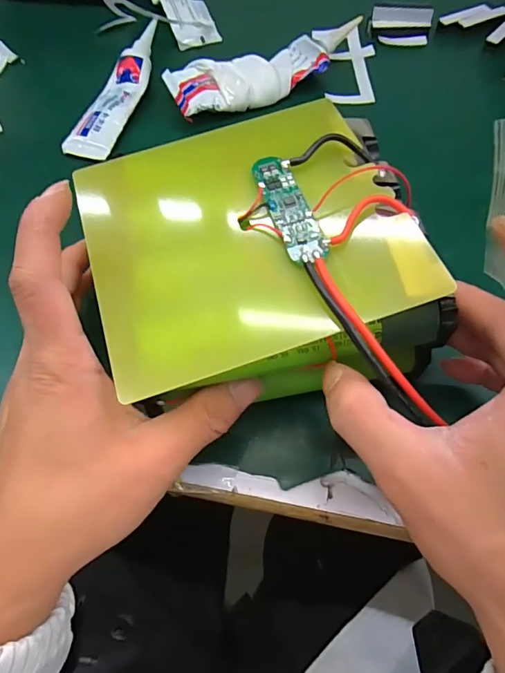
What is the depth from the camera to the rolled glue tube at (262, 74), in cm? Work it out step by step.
Edges: (162, 78), (358, 25)
Physical span parallel to the image plane ≈ 16.3 cm
Span in the image = √((358 - 162)² + (78 - 25)²) = 203 px
Focal length ≈ 450 px
Distance = focal length × physical span / span in the image = 450 × 16.3 / 203 = 36.1 cm
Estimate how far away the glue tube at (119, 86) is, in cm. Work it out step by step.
Edges: (157, 21), (69, 155)
Physical span parallel to the image plane ≈ 12.8 cm
Span in the image = √((157 - 69)² + (155 - 21)²) = 160 px
Distance = focal length × physical span / span in the image = 450 × 12.8 / 160 = 36.0 cm
